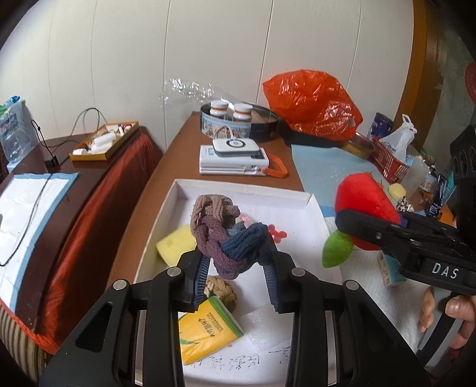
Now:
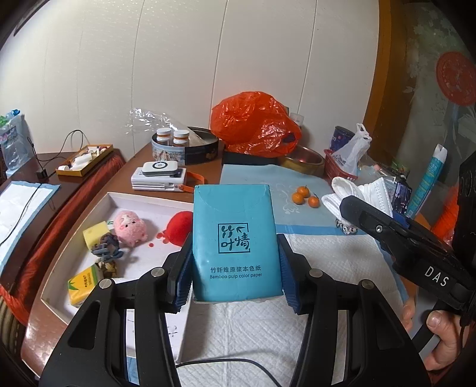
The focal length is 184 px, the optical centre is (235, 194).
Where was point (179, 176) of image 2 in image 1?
[261, 157]
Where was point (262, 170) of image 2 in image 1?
[329, 153]
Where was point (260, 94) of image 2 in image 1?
[326, 75]
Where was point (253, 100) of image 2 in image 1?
[320, 79]
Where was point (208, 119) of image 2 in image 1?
[257, 95]
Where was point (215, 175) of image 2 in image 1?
[286, 156]
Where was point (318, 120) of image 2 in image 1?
[361, 105]
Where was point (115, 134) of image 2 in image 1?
[142, 109]
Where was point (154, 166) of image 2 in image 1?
[229, 144]
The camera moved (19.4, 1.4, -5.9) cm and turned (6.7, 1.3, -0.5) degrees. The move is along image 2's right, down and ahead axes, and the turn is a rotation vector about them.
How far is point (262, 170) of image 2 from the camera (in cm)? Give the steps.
Match in image 1: (329, 153)
Lens distortion: too large to triangulate
Depth by eye: about 59.3 cm
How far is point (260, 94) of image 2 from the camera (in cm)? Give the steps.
Match in image 1: (326, 75)
Lens distortion: too large to triangulate
Depth by eye: about 54.0 cm
